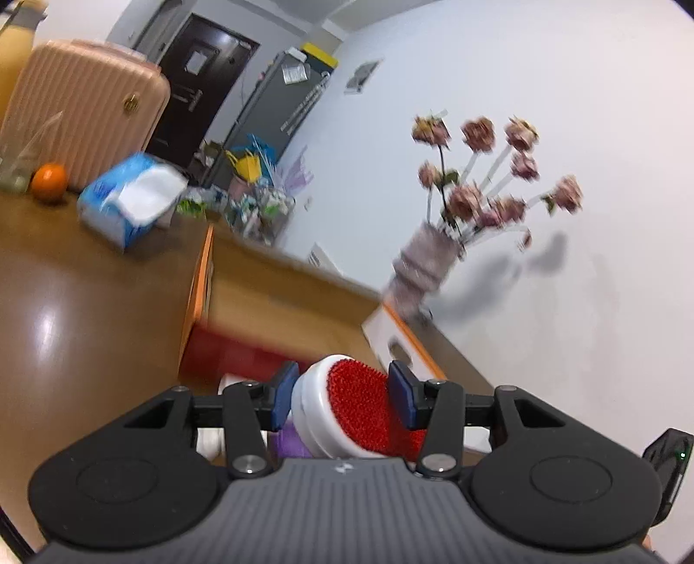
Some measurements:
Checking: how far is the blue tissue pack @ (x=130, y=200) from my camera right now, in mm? 355 millimetres.
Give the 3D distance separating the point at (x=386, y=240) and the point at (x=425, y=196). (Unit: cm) 24.0 centimetres.
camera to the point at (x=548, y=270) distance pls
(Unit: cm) 71.4 centimetres.
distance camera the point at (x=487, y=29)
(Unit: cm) 111.6 centimetres.
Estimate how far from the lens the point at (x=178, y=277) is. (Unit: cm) 40.4 centimetres.
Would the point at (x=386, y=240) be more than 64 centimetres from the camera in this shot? Yes.
